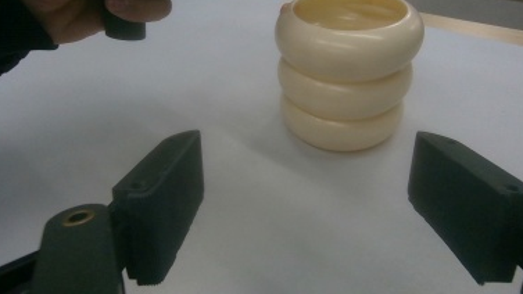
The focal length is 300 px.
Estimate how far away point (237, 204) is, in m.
0.21
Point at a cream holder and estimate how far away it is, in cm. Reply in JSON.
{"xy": [351, 33], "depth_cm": 18.2}
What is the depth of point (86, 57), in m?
0.39
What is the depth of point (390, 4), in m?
0.23
